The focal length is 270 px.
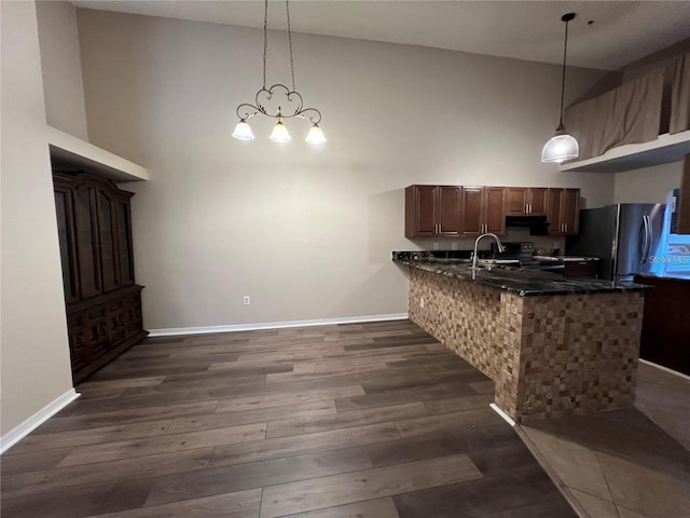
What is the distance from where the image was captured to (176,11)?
3254mm

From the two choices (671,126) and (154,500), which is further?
(671,126)

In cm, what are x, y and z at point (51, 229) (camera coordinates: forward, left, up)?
(212, 233, 23)

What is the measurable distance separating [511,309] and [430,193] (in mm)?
2342

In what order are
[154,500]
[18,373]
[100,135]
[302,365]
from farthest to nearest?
1. [100,135]
2. [302,365]
3. [18,373]
4. [154,500]

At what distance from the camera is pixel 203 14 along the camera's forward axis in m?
3.30

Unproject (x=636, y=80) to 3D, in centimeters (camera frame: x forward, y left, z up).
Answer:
(344, -374, 229)

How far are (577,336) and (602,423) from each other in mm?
645

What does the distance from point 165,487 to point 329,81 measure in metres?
4.42

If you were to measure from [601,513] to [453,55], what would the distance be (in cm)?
510

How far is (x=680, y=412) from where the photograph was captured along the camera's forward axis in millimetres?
2000

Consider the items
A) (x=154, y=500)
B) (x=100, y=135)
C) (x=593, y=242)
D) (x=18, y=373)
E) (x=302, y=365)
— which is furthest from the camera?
(x=593, y=242)

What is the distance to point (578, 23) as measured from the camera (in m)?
3.45

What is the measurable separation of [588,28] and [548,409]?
4.77 m

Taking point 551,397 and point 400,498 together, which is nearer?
point 400,498

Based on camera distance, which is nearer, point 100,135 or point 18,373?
point 18,373

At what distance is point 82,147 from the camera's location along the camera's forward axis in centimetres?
242

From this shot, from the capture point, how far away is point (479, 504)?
132cm

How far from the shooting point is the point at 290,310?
3.92 meters

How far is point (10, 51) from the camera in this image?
1847 mm

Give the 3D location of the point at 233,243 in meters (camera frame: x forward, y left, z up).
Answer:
(3.71, 1.55, 0.22)

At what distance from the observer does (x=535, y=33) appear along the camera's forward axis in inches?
144

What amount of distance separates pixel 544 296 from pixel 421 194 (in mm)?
2353
